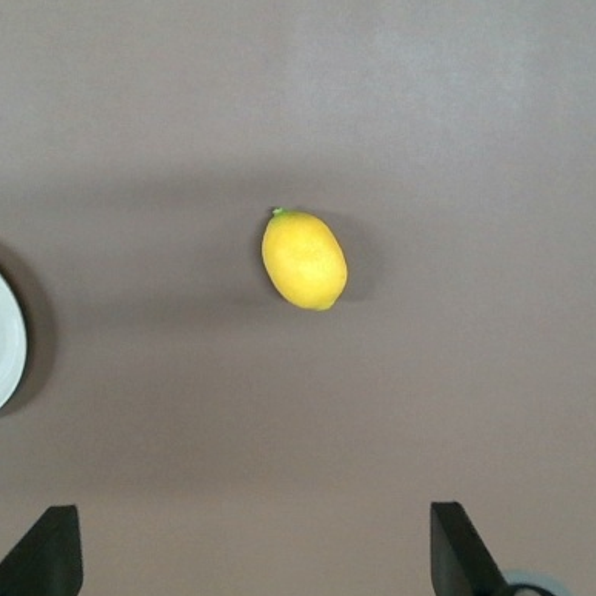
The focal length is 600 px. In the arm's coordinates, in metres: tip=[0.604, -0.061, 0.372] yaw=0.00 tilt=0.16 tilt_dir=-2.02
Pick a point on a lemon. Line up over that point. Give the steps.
Lemon: pixel (304, 261)
Where the gripper would land: (305, 267)
Gap right in the image ≈ -0.001 m
Gap up in the image ≈ 0.005 m
Image right, in the arm's axes = (cos(yaw), sin(yaw)) = (cos(0.00), sin(0.00)) = (1.000, 0.000)
Image up, in the arm's axes = (-sin(yaw), cos(yaw)) = (0.000, 1.000)
Move = gap right × image right + gap up × image up = -0.001 × (1.000, 0.000) + 0.005 × (0.000, 1.000) = (-0.001, 0.005) m
New position = tip + move = (0.604, -0.061) + (-0.001, 0.005) = (0.603, -0.056) m
Distance to move = √((-0.001)² + 0.005²) = 0.005 m
Already lined up (within 0.02 m)? 0.005 < 0.02, so yes
